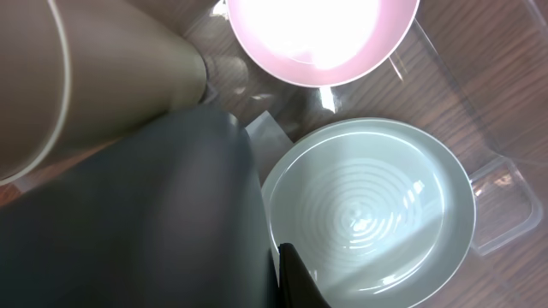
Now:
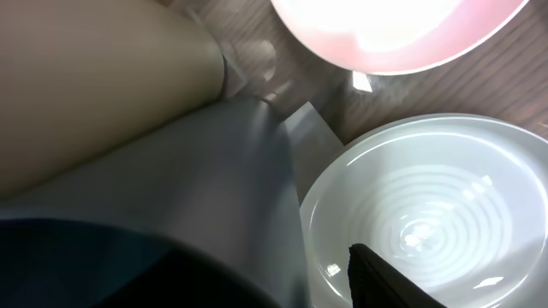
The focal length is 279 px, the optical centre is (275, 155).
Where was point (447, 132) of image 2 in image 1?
[370, 131]
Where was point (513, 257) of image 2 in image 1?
[424, 230]
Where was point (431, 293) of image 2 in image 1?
[366, 265]
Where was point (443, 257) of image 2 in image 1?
[374, 233]
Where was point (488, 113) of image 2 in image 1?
[402, 119]
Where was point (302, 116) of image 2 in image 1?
[261, 122]
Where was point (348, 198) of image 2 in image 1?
[299, 185]
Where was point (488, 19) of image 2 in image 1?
[383, 49]
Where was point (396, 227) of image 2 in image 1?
[337, 209]
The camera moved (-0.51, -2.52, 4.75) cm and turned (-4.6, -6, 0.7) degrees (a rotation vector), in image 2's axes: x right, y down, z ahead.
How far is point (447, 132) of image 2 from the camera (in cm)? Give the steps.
Same point in image 1: (370, 131)
Lens distortion: small
Without the rotation = (370, 131) rotated by (4.6, 6, -0.7) degrees = (405, 105)
Parallax in x = 405 - 447 = -42 px
Pixels from centre = 405 - 275 = 130 px
Depth = (focal length * move right - pixels from centre * move ahead) / parallax = (279 * (-0.51) - 130 * 4.75) / (-42) = (-142.29 - 617.5) / (-42) = -759.79 / (-42) = 18.1 cm
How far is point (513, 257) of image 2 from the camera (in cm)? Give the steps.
Same point in image 1: (424, 230)
Lens distortion: small
Without the rotation = (424, 230) rotated by (4.6, 6, -0.7) degrees = (461, 208)
Parallax in x = 461 - 513 = -52 px
Pixels from centre = 461 - 275 = 186 px
Depth = (focal length * move right - pixels from centre * move ahead) / parallax = (279 * (-0.51) - 186 * 4.75) / (-52) = (-142.29 - 883.5) / (-52) = -1025.79 / (-52) = 19.7 cm
